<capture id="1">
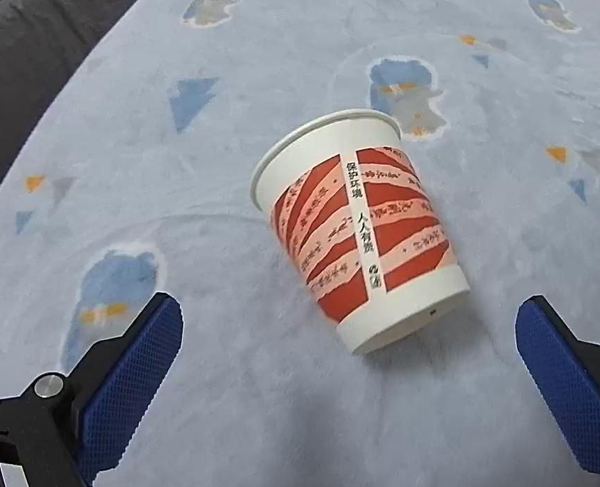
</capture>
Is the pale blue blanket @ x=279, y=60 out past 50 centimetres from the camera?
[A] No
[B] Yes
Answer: [A] No
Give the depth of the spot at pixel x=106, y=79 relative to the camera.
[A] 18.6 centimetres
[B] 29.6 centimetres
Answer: [B] 29.6 centimetres
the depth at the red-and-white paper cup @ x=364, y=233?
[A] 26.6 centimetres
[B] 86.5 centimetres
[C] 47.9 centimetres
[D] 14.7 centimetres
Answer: [D] 14.7 centimetres
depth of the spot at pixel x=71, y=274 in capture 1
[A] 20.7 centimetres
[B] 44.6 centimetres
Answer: [A] 20.7 centimetres
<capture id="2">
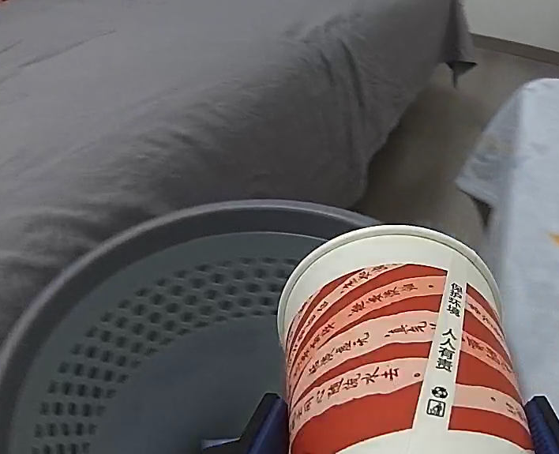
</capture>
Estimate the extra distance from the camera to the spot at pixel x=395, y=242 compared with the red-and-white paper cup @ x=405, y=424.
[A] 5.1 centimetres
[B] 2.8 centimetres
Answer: [A] 5.1 centimetres
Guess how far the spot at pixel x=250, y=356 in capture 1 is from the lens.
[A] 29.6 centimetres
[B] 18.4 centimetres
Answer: [B] 18.4 centimetres
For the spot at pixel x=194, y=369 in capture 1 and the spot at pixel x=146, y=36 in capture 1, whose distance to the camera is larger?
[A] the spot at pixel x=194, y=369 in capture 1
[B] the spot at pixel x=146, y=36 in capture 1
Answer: [B] the spot at pixel x=146, y=36 in capture 1
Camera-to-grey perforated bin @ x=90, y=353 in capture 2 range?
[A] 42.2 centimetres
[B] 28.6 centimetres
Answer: [B] 28.6 centimetres
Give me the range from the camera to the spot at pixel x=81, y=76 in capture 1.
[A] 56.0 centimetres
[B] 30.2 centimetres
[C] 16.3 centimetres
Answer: [B] 30.2 centimetres
